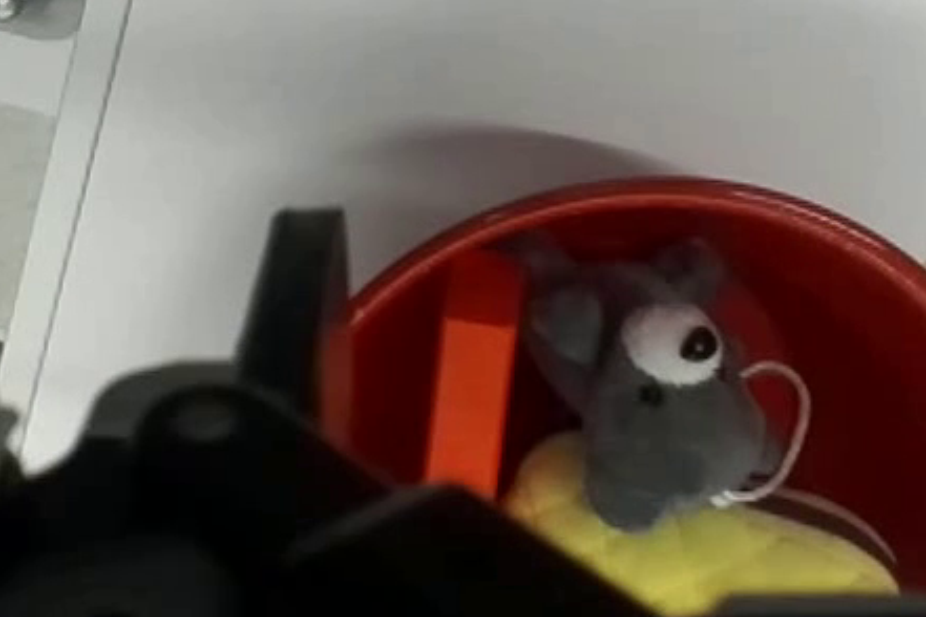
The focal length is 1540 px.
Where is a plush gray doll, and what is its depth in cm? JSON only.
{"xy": [633, 353], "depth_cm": 30.5}
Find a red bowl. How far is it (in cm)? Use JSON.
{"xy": [912, 458], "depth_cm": 33.5}
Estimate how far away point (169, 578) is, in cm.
11.1
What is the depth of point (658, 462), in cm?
30.5
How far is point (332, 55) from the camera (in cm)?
33.4
